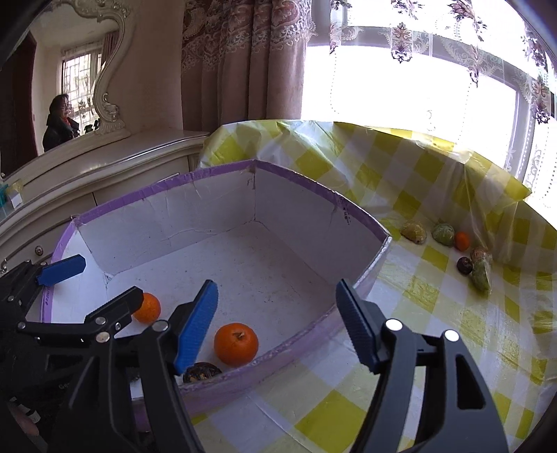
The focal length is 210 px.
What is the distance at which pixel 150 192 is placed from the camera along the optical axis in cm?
26.1

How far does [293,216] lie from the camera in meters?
0.310

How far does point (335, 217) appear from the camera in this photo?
24.9cm

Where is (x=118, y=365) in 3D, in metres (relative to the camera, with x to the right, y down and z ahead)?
(-0.064, 0.054, 0.055)

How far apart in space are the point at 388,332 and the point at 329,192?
202 mm

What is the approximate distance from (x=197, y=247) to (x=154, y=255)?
0.074m

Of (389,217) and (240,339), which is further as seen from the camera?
(389,217)

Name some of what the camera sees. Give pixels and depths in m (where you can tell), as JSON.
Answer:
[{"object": "yellow-and-white checked cloth", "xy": [435, 314], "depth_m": 0.230}, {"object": "orange", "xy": [236, 344], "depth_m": 0.176}, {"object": "mirror", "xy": [59, 122]}]

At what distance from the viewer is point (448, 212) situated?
1.226 feet

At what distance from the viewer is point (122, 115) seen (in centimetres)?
60.7

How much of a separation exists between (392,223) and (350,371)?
0.332 m

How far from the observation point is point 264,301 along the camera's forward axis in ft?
0.845

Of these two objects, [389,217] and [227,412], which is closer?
[227,412]

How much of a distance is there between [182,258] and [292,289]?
17.5cm

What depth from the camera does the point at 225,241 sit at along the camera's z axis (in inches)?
13.69

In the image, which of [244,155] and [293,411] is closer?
[293,411]

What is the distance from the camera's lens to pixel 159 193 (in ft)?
0.882

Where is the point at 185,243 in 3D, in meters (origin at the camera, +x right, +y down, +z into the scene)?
(-0.151, 0.023, 0.330)
